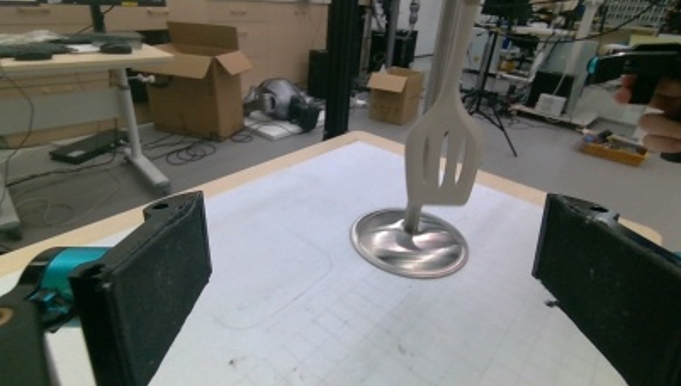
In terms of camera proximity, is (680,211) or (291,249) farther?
(680,211)

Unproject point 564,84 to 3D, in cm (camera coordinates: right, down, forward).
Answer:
(202.6, -98.4, 333.2)

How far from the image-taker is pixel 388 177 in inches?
24.84

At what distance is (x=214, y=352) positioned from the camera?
31.0 centimetres

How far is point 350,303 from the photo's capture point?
372 mm

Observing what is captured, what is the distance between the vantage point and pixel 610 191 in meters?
2.16

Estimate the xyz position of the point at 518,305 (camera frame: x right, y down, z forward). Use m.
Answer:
(0.186, 0.117, 0.386)

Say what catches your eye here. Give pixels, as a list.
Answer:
- spatula (440, 157)

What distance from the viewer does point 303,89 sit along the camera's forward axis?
3.60m

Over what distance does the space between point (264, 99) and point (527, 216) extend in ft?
7.69

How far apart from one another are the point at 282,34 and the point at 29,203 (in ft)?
7.58

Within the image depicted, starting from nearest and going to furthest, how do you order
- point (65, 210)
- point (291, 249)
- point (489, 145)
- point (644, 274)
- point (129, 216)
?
point (644, 274) → point (291, 249) → point (129, 216) → point (65, 210) → point (489, 145)

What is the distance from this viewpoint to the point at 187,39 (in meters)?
2.40

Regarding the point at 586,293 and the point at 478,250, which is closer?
the point at 586,293

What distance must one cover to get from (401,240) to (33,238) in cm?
158.0

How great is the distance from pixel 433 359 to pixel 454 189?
18.4 cm

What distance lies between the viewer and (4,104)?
1502 mm

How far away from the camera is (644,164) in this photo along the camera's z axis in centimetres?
259.9
